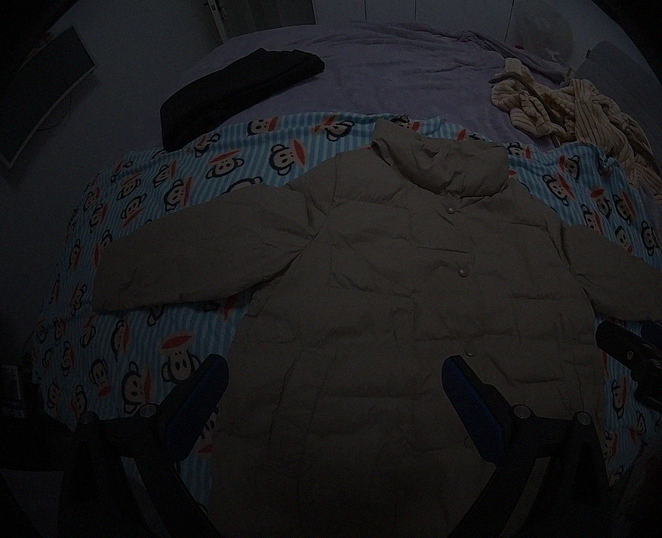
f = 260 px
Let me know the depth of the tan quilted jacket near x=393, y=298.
11.5 in
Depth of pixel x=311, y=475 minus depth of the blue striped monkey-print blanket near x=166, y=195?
-7.2 in
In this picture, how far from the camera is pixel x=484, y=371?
9.3 in
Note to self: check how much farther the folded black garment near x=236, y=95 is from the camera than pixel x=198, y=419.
15.1 in
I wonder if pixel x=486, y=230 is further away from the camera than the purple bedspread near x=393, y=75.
nope
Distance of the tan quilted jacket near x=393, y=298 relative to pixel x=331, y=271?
3.2 in
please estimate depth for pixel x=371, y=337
10.7 in
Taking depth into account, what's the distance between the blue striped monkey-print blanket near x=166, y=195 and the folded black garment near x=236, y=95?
12.0 in
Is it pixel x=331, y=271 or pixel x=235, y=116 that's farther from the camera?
pixel x=235, y=116
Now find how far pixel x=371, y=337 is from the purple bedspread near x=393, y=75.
26.9 in
